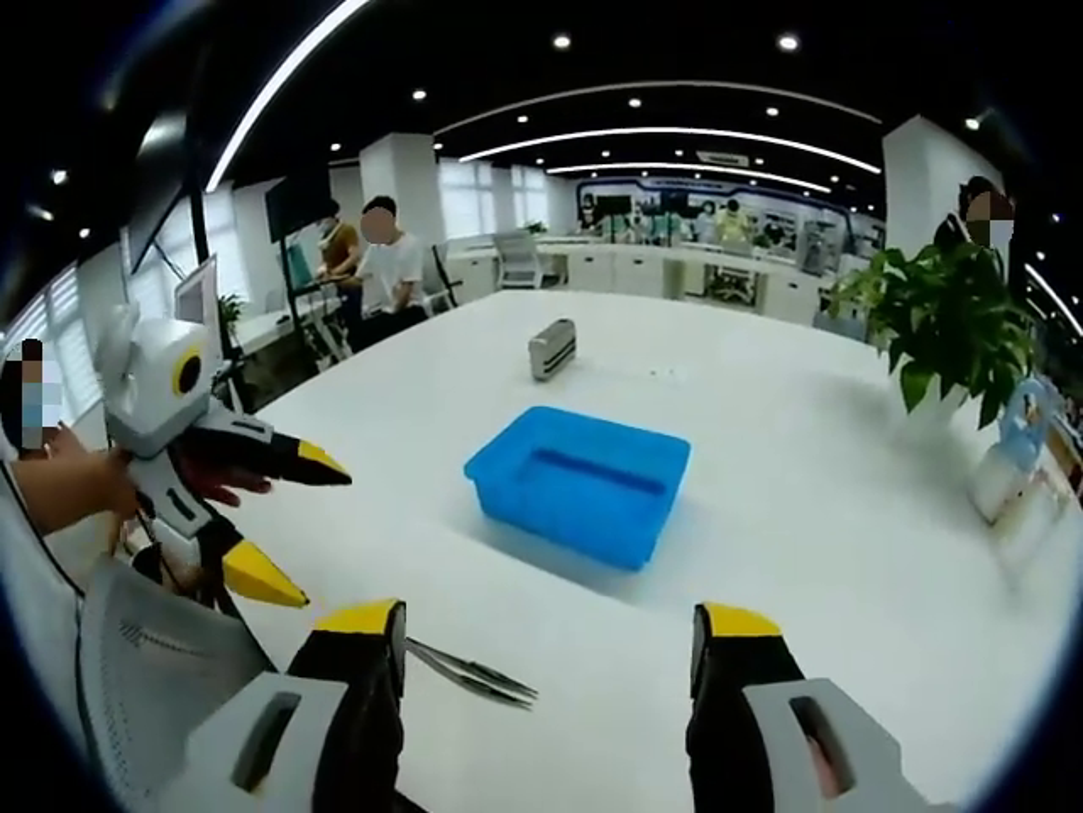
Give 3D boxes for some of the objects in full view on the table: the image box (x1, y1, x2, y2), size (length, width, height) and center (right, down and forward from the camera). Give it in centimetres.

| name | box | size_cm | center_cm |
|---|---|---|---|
| blue plastic bin | [465, 406, 690, 571] | [16.9, 12.4, 5.3] | [3.3, 6.4, 30.8] |

